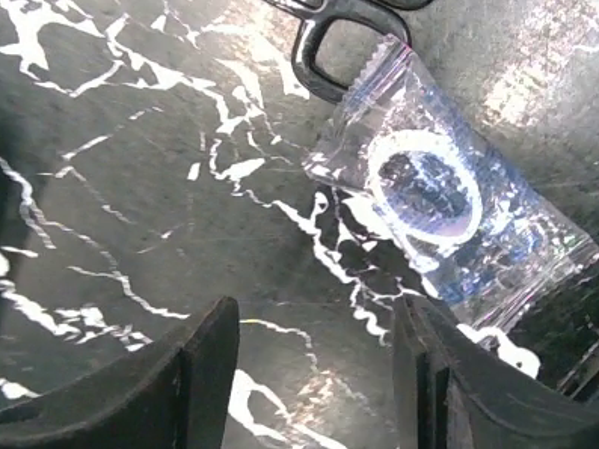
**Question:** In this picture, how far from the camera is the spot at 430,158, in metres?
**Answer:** 0.174 m.

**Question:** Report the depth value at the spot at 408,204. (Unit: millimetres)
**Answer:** I'd say 183 mm.

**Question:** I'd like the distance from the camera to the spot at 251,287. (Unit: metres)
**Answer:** Maybe 0.209 m.

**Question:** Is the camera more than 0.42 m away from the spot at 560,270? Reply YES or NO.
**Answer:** NO.

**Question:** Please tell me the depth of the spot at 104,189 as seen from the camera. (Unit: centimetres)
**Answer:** Its depth is about 20.5 cm.

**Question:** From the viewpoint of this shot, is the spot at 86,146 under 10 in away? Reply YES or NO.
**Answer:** YES.

